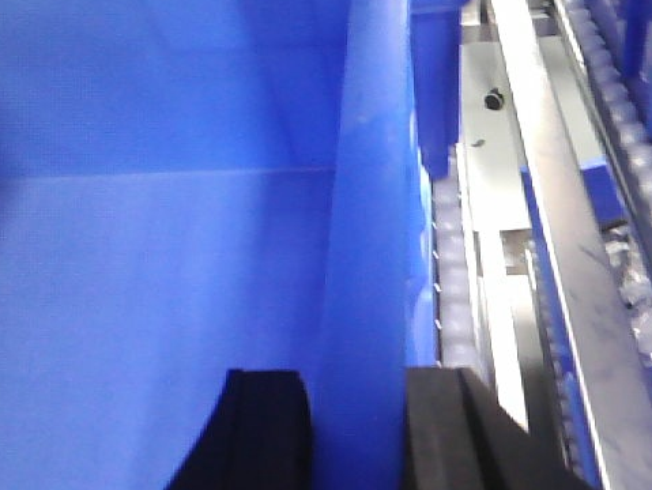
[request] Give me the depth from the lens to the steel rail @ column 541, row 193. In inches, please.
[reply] 20.1 inches
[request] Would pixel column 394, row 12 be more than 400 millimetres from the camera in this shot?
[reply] no
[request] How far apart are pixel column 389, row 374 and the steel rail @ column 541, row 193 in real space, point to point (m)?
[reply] 0.436 metres
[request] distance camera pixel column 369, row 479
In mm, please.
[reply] 95 millimetres
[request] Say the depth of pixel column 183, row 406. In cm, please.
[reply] 28.9 centimetres
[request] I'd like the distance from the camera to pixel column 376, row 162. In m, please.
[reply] 0.152 metres
